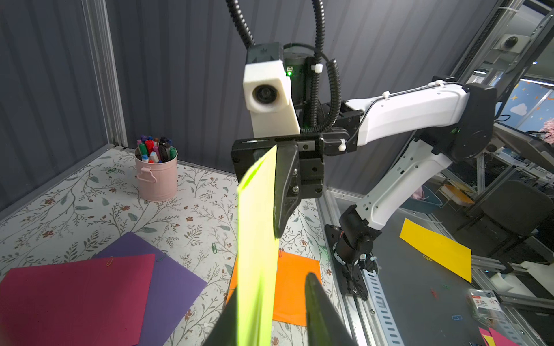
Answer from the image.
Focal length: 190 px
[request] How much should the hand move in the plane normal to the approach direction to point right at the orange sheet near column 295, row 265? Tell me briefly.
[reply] You'd move 4.6 centimeters to the right and 32.4 centimeters down.
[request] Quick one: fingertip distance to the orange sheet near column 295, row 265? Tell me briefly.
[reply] About 42.4 centimeters.
